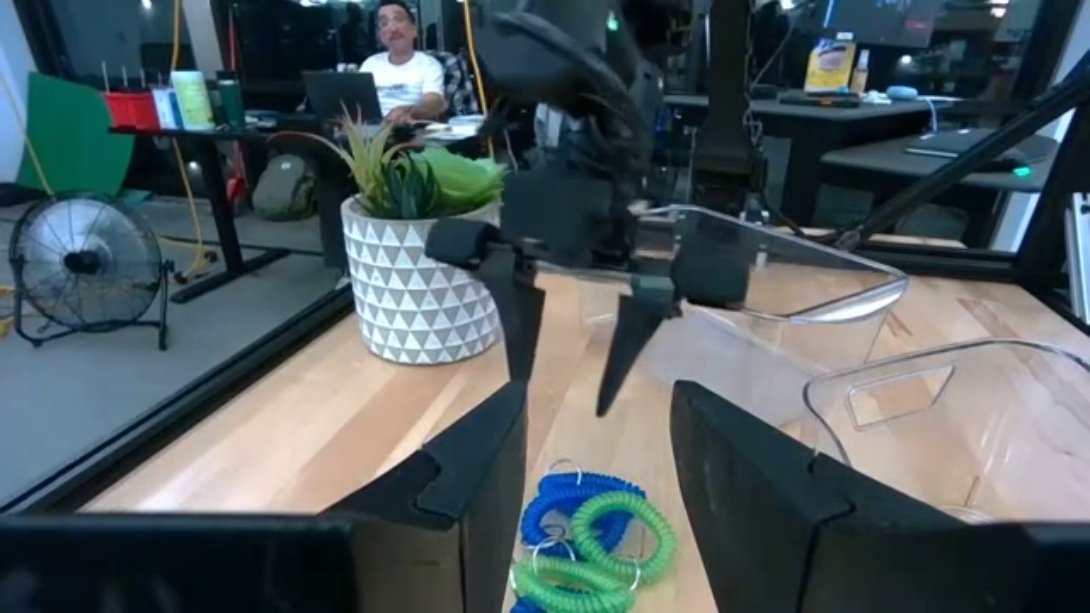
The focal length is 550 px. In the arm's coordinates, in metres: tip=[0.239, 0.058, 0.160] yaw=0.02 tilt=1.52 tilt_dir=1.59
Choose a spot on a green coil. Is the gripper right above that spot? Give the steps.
Green coil: at (615, 501)
Going straight down, the gripper lands: below the picture
Gap right in the picture ≈ 0.030 m
Gap up in the picture ≈ 0.141 m
Picture right, in the arm's axes = (cos(yaw), sin(yaw)) = (cos(0.02), sin(0.02)) = (1.000, 0.020)
Picture up, in the arm's axes = (-sin(yaw), cos(yaw)) = (-0.020, 1.000)
Move = gap right × picture right + gap up × picture up = 0.030 × (1.000, 0.020) + 0.141 × (-0.020, 1.000) = (0.027, 0.142) m
Goal = tip + move = (0.239, 0.058) + (0.027, 0.142) = (0.266, 0.200) m
Distance to move = √(0.027² + 0.142²) = 0.145 m
Lined up (within 0.02 m)? 0.145 ≥ 0.02, so no
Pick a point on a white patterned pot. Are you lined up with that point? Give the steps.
White patterned pot: at (426, 307)
Going straight down, the gripper lands: below the picture
Gap right in the picture ≈ -0.107 m
Gap up in the picture ≈ 0.315 m
Picture right, in the arm's axes = (cos(yaw), sin(yaw)) = (cos(0.02), sin(0.02)) = (1.000, 0.020)
Picture up, in the arm's axes = (-sin(yaw), cos(yaw)) = (-0.020, 1.000)
Move = gap right × picture right + gap up × picture up = -0.107 × (1.000, 0.020) + 0.315 × (-0.020, 1.000) = (-0.113, 0.313) m
Goal = tip + move = (0.239, 0.058) + (-0.113, 0.313) = (0.126, 0.371) m
Distance to move = √((-0.113)² + 0.313²) = 0.333 m
Lined up (within 0.02 m)? 0.333 ≥ 0.02, so no
